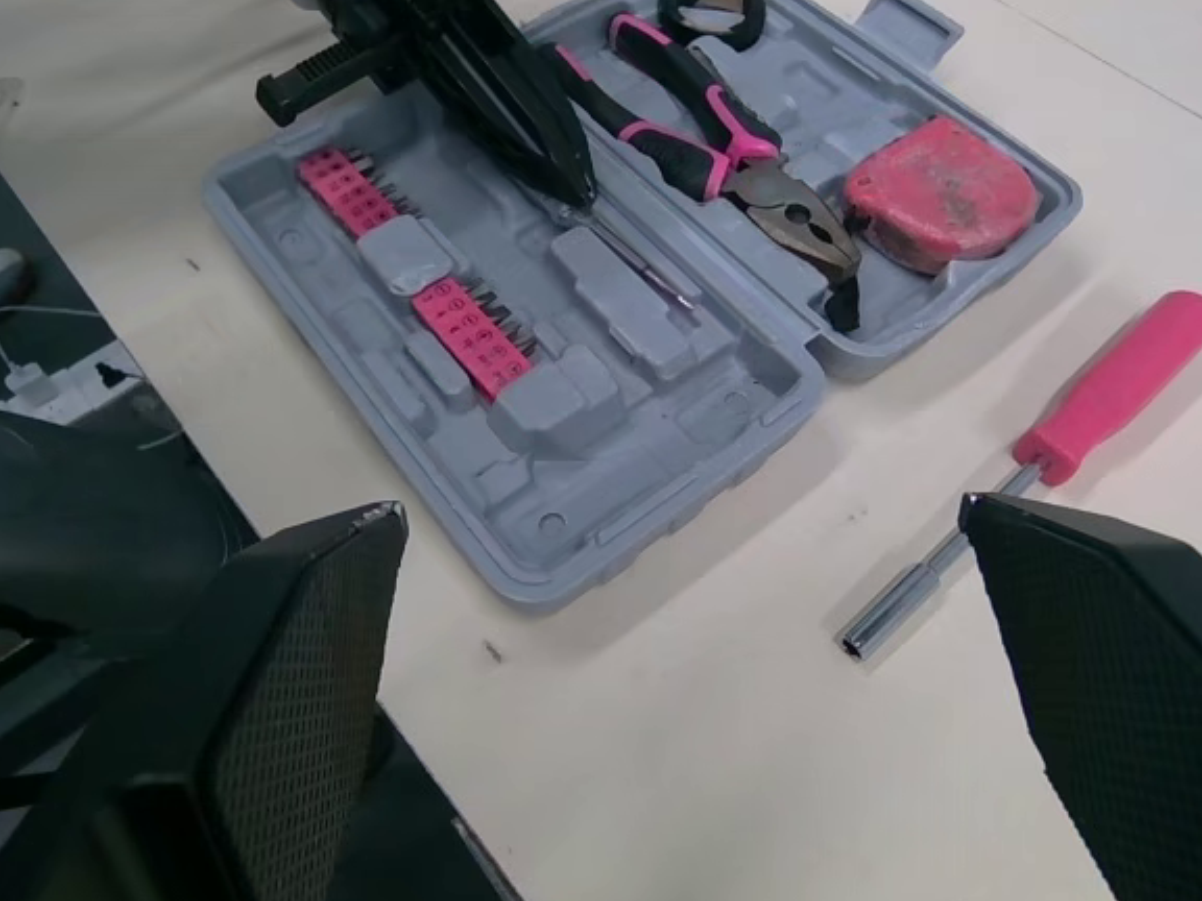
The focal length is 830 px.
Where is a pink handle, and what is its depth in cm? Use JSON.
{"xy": [1173, 330], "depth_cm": 26.2}
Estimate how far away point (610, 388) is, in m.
0.248
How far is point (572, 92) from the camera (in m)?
0.314
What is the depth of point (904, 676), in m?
0.224
